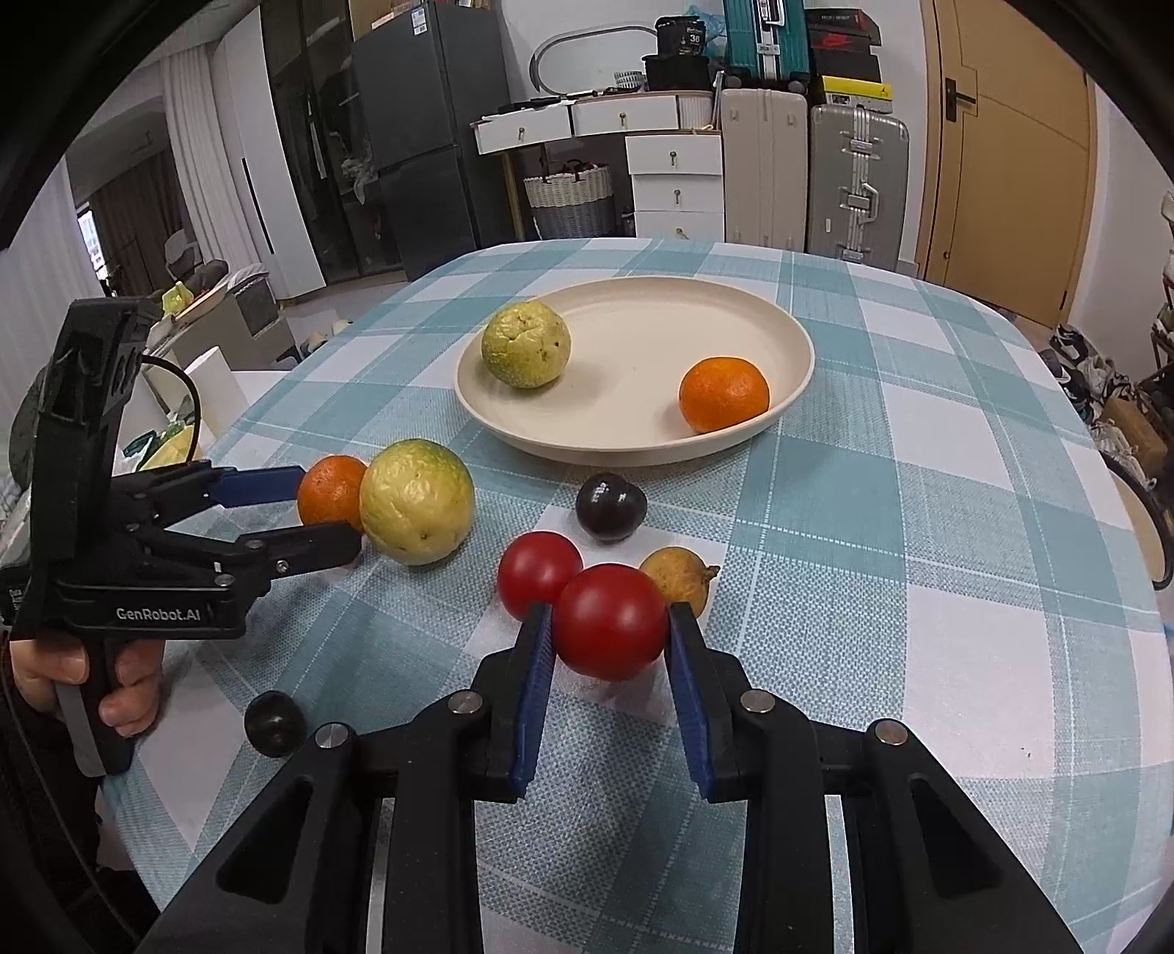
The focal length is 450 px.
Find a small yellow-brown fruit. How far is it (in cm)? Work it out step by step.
Position in the image: (682, 577)
Edge pixels: (645, 560), (708, 591)
Span in pixels = sqrt((708 - 645)^2 + (591 - 560)^2) = 70 px
True span ≈ 2.2 cm
Distance from the camera = focal length * true span / span in pixels = 450 * 2.2 / 70 = 14.1 cm
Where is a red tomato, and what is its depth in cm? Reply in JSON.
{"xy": [609, 630], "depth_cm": 10.5}
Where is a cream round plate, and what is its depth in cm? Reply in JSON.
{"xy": [637, 332], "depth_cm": 27.7}
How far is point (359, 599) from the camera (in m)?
0.17
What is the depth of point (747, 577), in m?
0.16
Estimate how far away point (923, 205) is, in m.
1.24
